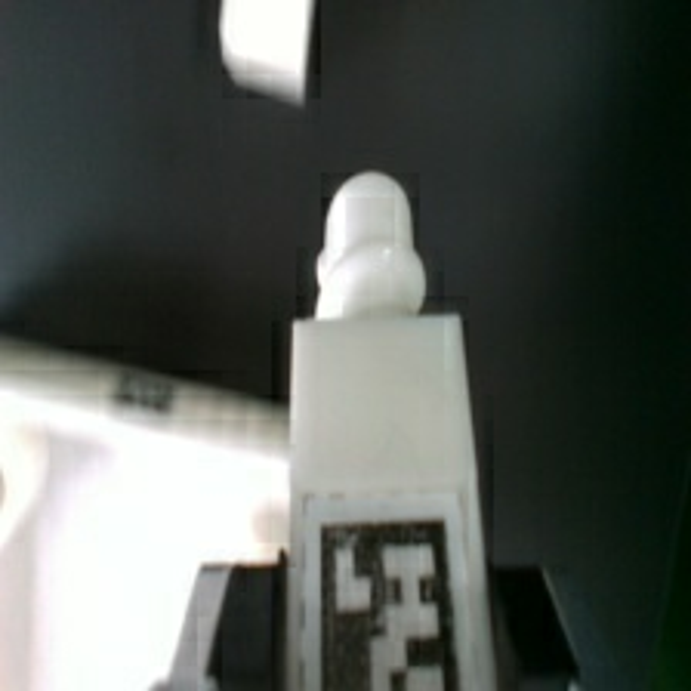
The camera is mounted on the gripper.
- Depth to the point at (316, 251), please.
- The depth is 218 mm.
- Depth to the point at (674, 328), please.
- The depth is 237 mm.
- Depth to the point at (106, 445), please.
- The depth is 216 mm.
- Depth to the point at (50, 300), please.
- The depth is 209 mm.
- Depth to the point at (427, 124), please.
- The depth is 215 mm.
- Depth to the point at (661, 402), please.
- The depth is 241 mm.
